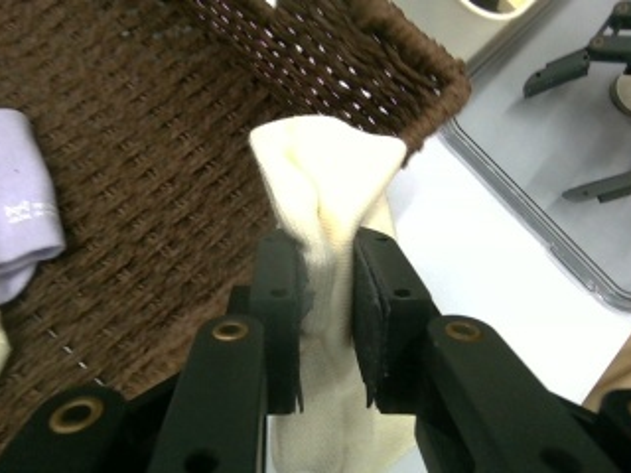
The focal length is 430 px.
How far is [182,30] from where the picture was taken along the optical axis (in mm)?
268

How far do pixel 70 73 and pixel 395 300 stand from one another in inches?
10.18

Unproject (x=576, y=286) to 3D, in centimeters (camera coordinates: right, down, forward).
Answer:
(17.4, 3.4, 29.8)

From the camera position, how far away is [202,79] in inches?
10.35

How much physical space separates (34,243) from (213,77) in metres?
0.143

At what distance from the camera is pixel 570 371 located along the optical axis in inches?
11.20

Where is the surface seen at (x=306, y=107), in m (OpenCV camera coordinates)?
(-0.006, -0.075, 0.249)

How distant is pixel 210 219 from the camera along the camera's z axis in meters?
0.244

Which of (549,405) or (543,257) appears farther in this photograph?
(543,257)

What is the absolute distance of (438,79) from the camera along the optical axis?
0.546 ft

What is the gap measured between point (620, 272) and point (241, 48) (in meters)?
0.292

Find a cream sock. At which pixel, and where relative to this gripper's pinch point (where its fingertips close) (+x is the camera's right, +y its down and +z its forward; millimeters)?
(328, 186), offset (2, -20, -5)

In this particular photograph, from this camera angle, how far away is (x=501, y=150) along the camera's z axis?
30.8 cm

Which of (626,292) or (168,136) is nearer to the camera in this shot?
(168,136)

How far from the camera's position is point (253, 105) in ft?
0.874

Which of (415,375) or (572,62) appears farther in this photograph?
(572,62)

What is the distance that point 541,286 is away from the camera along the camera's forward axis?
0.959 ft

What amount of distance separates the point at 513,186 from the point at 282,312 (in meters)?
0.269
